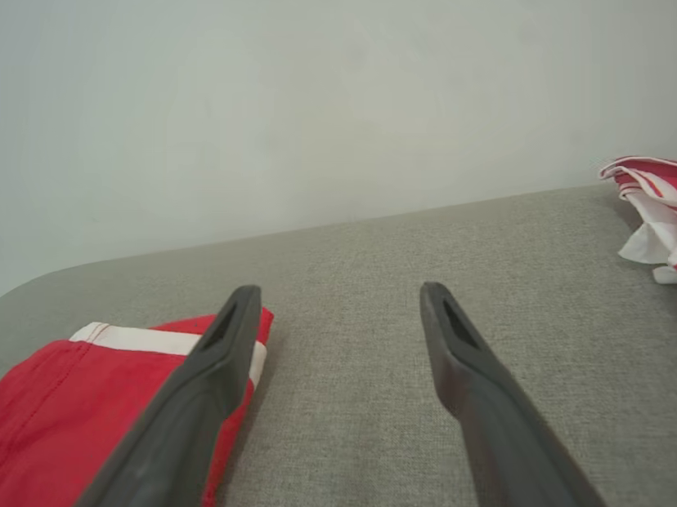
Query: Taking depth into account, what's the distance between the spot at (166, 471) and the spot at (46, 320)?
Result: 33.7 cm
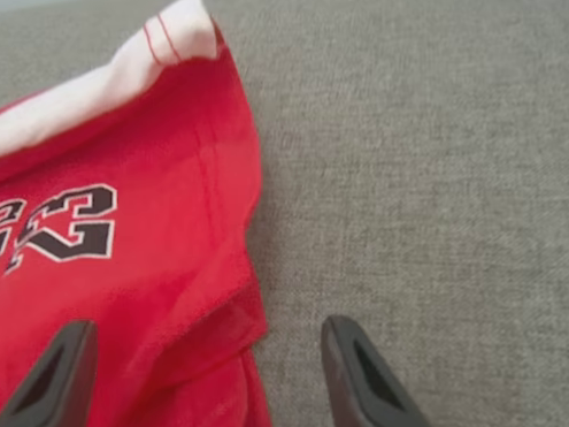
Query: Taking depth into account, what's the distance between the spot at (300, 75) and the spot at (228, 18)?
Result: 4.8 cm
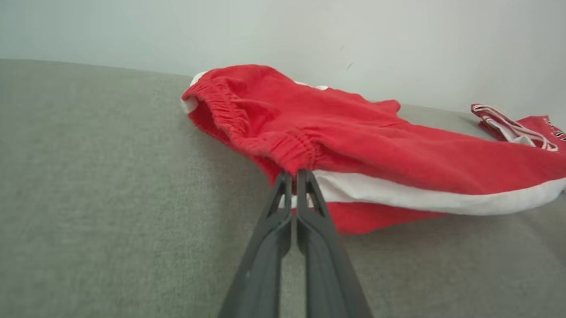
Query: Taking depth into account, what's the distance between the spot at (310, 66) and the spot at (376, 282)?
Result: 42.2 cm
